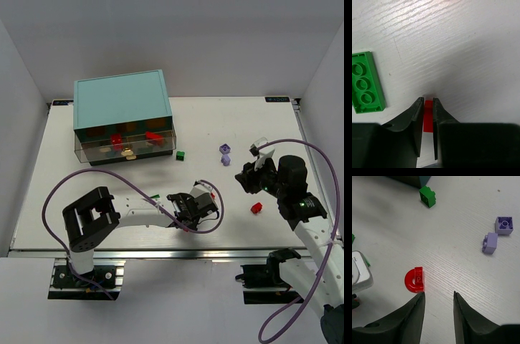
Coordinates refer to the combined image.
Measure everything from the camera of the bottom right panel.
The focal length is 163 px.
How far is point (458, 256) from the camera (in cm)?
34.6
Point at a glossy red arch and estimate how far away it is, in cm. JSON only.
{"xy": [415, 280], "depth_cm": 31.9}
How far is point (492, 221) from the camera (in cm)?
36.5
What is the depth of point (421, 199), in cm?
38.5
